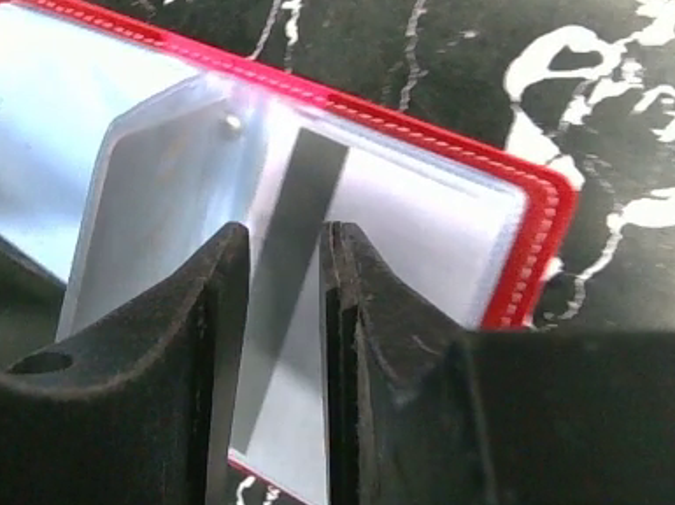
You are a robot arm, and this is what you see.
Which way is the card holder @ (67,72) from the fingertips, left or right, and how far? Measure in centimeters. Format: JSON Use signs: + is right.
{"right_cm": -5.4}
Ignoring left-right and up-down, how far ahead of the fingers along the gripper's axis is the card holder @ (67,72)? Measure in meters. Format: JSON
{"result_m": 0.043}
